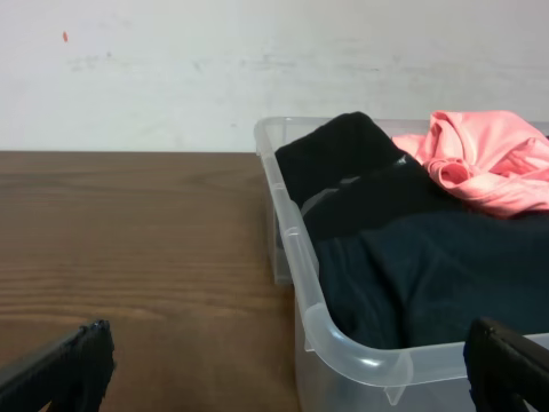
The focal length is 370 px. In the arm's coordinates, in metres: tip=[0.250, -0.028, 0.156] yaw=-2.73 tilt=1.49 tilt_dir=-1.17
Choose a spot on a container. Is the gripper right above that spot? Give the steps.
Container: at (359, 378)
Where the gripper would land: below the image
Offset right in the image ≈ 0.033 m
Offset up in the image ≈ 0.021 m
Image right, in the arm's axes = (cos(yaw), sin(yaw)) = (cos(-2.73), sin(-2.73)) = (-0.916, -0.400)
Image up, in the arm's axes = (-sin(yaw), cos(yaw)) = (0.400, -0.916)
Move = offset right × image right + offset up × image up = 0.033 × (-0.916, -0.400) + 0.021 × (0.400, -0.916) = (-0.022, -0.032) m
Goal = tip + move = (0.250, -0.028) + (-0.022, -0.032) = (0.228, -0.060) m
Length of the move = √((-0.022)² + (-0.032)²) = 0.039 m
Lined up (within 0.02 m)? 0.039 ≥ 0.02, so no
